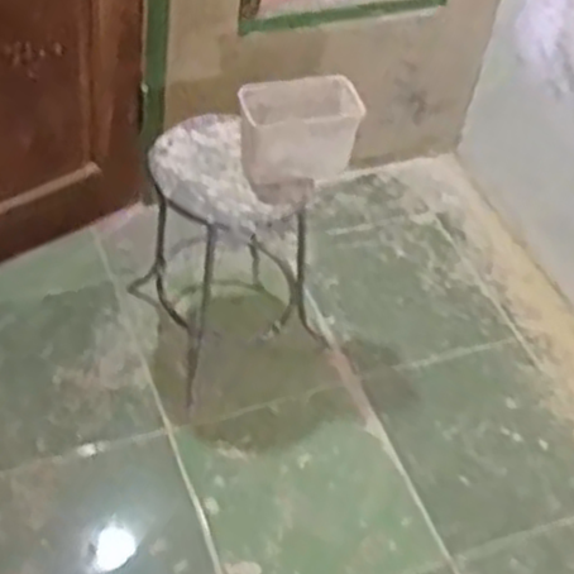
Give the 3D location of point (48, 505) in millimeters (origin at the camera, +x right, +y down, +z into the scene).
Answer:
(-447, 408, 1729)

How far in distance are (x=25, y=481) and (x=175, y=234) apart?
59.3 cm

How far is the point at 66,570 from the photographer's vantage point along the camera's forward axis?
1.671 metres

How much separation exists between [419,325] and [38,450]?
2.925 feet

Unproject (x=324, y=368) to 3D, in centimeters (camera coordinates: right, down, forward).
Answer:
(8.0, 17.9, 206.5)

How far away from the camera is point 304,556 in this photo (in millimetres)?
1710

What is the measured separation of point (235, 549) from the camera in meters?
1.716

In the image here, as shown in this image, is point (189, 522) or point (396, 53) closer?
point (189, 522)

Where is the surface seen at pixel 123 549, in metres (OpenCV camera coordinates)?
(-0.307, 0.488, 1.732)

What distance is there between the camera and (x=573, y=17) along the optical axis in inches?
75.08

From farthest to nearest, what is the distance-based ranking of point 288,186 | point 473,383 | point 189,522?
point 473,383, point 189,522, point 288,186

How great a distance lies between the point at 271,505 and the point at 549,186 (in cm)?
96.3

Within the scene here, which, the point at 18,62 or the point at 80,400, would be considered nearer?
the point at 18,62

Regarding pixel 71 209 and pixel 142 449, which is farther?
pixel 71 209

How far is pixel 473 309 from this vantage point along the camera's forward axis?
2.184m

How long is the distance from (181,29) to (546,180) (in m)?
0.888

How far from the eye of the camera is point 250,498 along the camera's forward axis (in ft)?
5.807

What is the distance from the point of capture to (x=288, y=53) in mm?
1934

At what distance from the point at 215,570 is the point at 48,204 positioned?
84.9 centimetres

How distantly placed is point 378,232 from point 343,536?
0.814m

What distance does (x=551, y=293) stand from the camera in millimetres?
2177

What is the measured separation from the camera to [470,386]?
199.3 centimetres

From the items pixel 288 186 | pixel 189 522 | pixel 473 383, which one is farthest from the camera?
pixel 473 383
